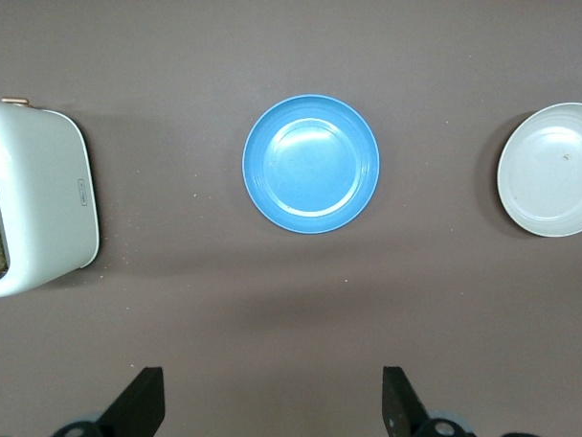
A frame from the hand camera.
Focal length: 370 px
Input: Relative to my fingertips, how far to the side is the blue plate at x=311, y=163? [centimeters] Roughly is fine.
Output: The lateral offset of the blue plate at x=311, y=163 from the gripper fingertips is 3 centimeters right.
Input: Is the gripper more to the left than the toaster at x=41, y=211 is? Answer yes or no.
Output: no
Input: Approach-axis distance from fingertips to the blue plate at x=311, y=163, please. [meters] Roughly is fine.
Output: The approach depth from the fingertips to the blue plate at x=311, y=163 is about 0.40 meters.
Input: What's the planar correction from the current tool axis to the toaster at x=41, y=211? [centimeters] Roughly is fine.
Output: In the gripper frame, pointing the fingers straight at the toaster at x=41, y=211 calls for a shift of 29 centimeters left and 7 centimeters up.
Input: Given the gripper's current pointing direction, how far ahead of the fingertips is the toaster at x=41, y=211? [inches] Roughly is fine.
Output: Projected onto the approach axis, the distance from the fingertips to the toaster at x=41, y=211 comes to 11 inches.
